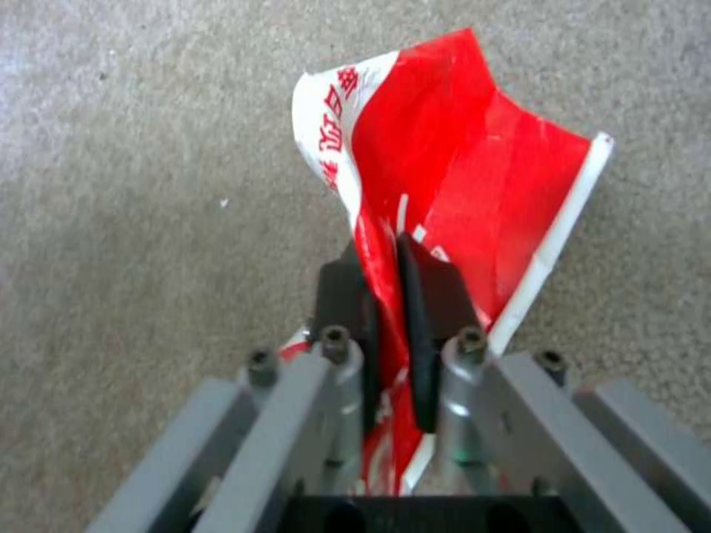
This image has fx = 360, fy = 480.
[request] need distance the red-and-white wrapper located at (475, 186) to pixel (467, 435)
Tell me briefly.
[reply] Around 2.9 inches, point to point.
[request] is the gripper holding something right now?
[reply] yes, it's between the fingers
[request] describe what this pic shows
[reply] A two-finger gripper with black fingertips is pinching a crumpled red and white wrapper with some red characters on it, above a speckled greyish floor.
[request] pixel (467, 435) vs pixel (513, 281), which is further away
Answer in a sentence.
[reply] It's pixel (513, 281).
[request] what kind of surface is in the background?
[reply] speckled grey-beige floor, maybe carpet or concrete
